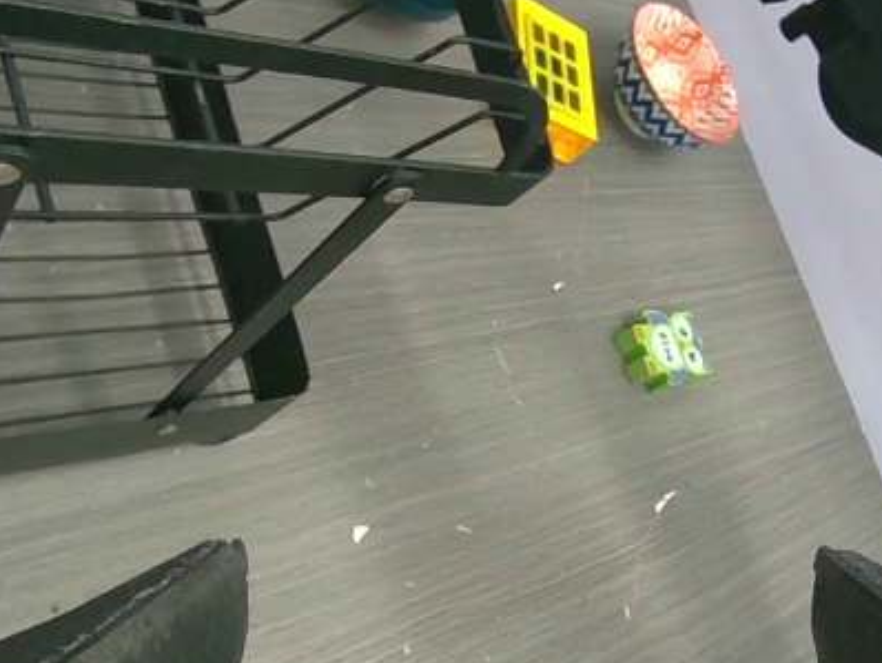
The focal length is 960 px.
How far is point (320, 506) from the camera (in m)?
0.473
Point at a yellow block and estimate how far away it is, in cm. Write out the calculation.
Location: (559, 60)
Edge pixels: (544, 8), (584, 151)
Apparent span = √((584 - 544)² + (151 - 8)²) = 148 px
Real span ≈ 10.6 cm
Distance from the camera = focal length × real span / apparent span = 960 × 10.6 / 148 = 68.8 cm
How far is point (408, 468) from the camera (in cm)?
51.4
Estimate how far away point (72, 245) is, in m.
0.431
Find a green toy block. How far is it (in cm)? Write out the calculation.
Location: (663, 351)
Edge pixels: (648, 310), (672, 384)
Apparent span = √((672 - 648)² + (384 - 310)²) = 78 px
Real span ≈ 5.4 cm
Distance from the camera = focal length × real span / apparent span = 960 × 5.4 / 78 = 66.5 cm
